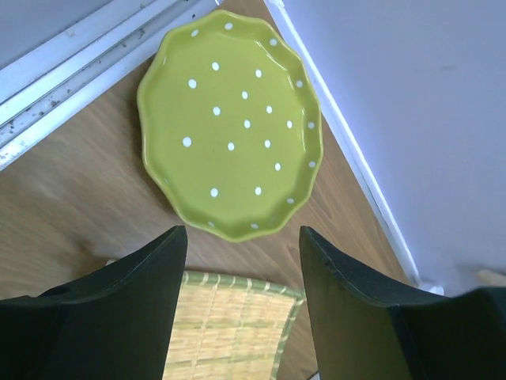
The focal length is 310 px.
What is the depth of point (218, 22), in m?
0.255
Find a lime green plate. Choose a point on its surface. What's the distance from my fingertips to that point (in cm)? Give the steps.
Where the fingertips would meet: at (241, 232), depth ≈ 14.9 cm
Lime green plate: at (229, 107), depth ≈ 28.2 cm
Ahead = object depth − fingertip depth = 28.2 − 14.9 = 13.3 cm
Right of the fingertips ≈ -1.7 cm
Down from the fingertips ≈ -9.8 cm
Distance = √(ahead² + right² + down²) = √(13.3² + (-1.7)² + (-9.8)²) = 16.6 cm
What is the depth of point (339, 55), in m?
0.346
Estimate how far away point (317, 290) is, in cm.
10.8
